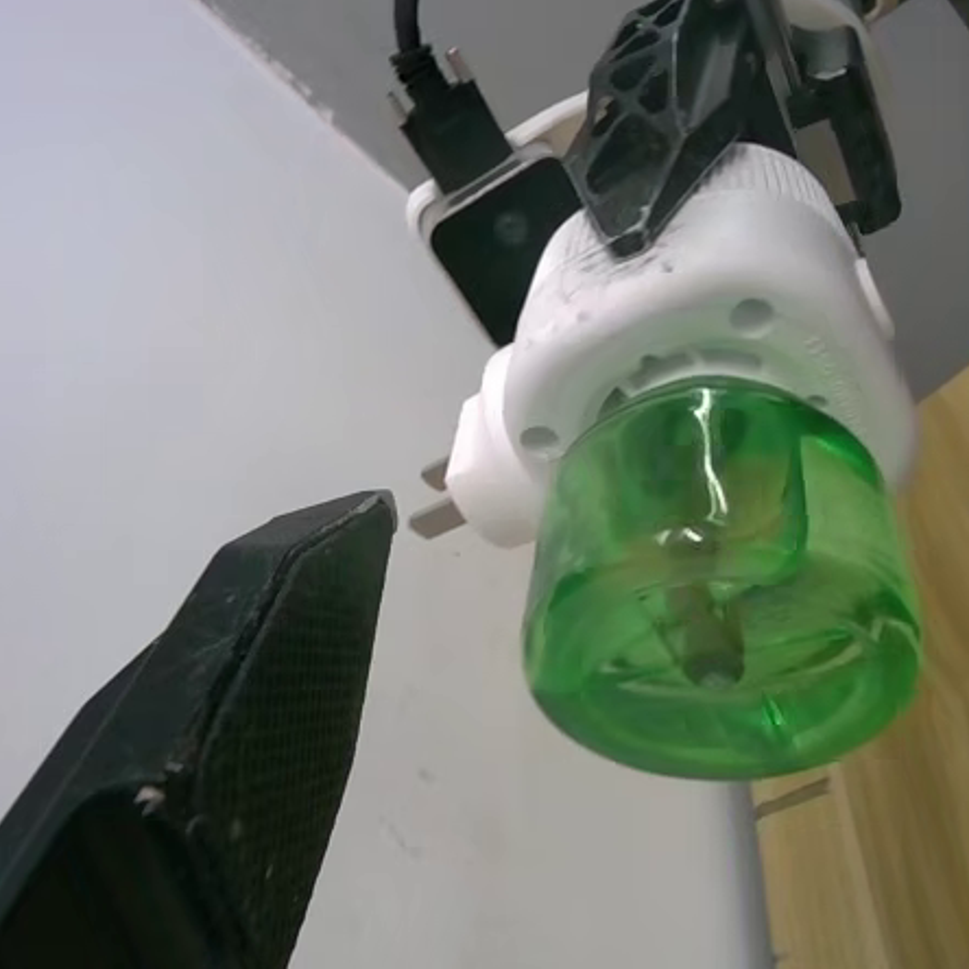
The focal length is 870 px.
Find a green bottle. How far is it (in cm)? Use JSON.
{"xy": [721, 618], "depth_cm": 9.2}
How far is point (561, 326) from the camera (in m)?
0.11
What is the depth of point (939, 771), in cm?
38.5
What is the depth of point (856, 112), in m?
0.17
